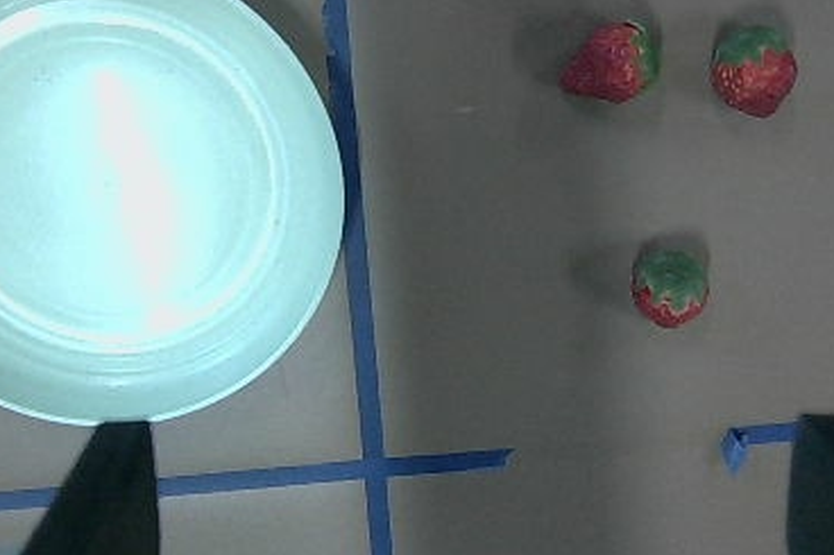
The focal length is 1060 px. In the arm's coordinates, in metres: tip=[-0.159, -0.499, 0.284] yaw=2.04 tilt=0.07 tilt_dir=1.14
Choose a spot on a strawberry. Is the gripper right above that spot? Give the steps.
Strawberry: at (755, 69)
Spot straight below the gripper: (405, 104)
Offset right in the picture ≈ 0.134 m
Offset up in the picture ≈ 0.016 m
Picture right, in the arm's axes = (cos(yaw), sin(yaw)) = (cos(2.04), sin(2.04)) = (-0.452, 0.892)
Picture up, in the arm's axes = (-sin(yaw), cos(yaw)) = (-0.892, -0.452)
Move = offset right · picture right + offset up · picture up = 0.134 · (-0.452, 0.892) + 0.016 · (-0.892, -0.452) = (-0.075, 0.112) m
Goal = tip + move = (-0.159, -0.499) + (-0.075, 0.112) = (-0.234, -0.387) m
Length of the move = √((-0.075)² + 0.112²) = 0.135 m
Lined up (within 0.02 m)? 0.135 ≥ 0.02, so no
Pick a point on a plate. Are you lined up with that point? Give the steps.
Plate: at (91, 205)
Spot straight below the gripper: (405, 104)
Offset right in the picture ≈ -0.129 m
Offset up in the picture ≈ -0.038 m
Picture right, in the arm's axes = (cos(yaw), sin(yaw)) = (cos(2.04), sin(2.04)) = (-0.452, 0.892)
Picture up, in the arm's axes = (-sin(yaw), cos(yaw)) = (-0.892, -0.452)
Move = offset right · picture right + offset up · picture up = -0.129 · (-0.452, 0.892) + (-0.038) · (-0.892, -0.452) = (0.092, -0.098) m
Goal = tip + move = (-0.159, -0.499) + (0.092, -0.098) = (-0.067, -0.597) m
Length of the move = √(0.092² + (-0.098)²) = 0.134 m
Lined up (within 0.02 m)? 0.134 ≥ 0.02, so no
